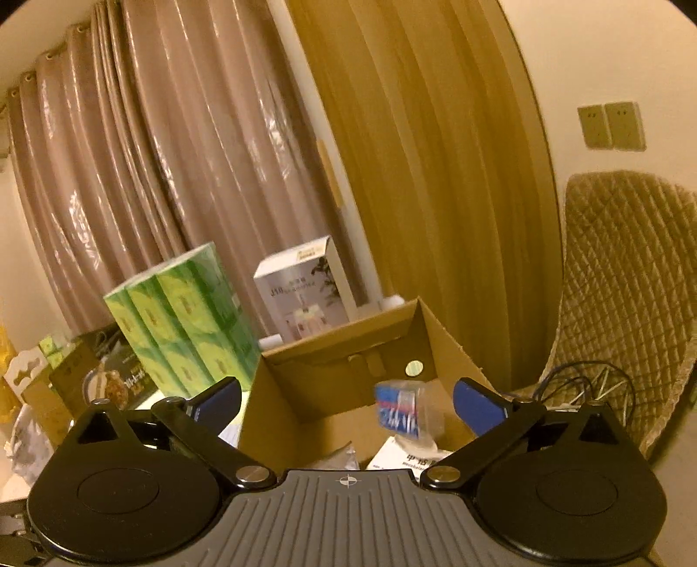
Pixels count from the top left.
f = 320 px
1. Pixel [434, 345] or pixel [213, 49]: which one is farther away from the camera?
Pixel [213, 49].
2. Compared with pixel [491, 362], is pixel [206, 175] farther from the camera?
Yes.
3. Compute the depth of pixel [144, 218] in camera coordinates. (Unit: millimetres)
1335 mm.
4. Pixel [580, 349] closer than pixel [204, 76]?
Yes.
